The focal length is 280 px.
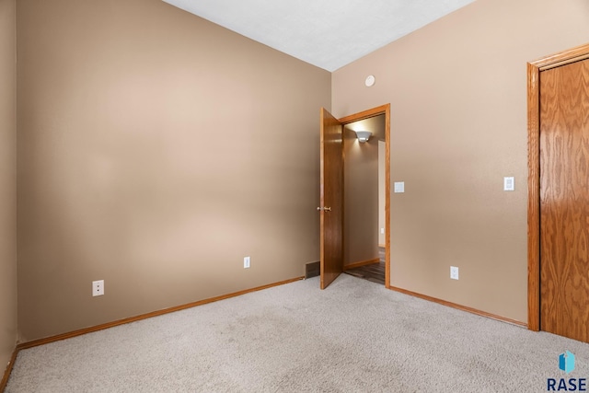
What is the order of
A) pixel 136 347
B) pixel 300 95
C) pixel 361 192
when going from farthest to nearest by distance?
1. pixel 361 192
2. pixel 300 95
3. pixel 136 347

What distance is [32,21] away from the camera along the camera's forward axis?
6.27 ft

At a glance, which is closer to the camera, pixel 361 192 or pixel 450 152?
pixel 450 152

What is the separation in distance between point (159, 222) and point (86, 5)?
172 cm

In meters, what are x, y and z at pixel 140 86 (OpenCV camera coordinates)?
(-1.27, -0.90, 2.33)

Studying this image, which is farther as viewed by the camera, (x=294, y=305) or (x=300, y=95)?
(x=300, y=95)

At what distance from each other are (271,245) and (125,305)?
4.78 ft

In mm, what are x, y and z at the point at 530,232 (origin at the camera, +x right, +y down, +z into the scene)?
(1779, 270, 2131)

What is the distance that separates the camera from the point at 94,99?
2.12 m

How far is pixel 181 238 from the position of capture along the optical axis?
99.8 inches

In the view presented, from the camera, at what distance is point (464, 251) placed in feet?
8.21

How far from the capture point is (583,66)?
1.96 meters

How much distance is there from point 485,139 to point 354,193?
6.19ft

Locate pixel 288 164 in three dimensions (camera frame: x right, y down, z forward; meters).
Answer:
(-0.07, -0.38, 3.33)

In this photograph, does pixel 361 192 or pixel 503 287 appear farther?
pixel 361 192

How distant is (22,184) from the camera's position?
1.86 meters

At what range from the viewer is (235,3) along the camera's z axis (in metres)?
2.46

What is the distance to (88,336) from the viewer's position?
6.66ft

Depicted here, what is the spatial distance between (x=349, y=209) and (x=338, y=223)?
0.58 metres

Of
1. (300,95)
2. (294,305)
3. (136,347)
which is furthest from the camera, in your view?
(300,95)

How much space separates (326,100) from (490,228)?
2.42 m

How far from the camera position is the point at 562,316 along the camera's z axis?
79.5 inches

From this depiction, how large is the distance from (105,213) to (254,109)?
1718 mm
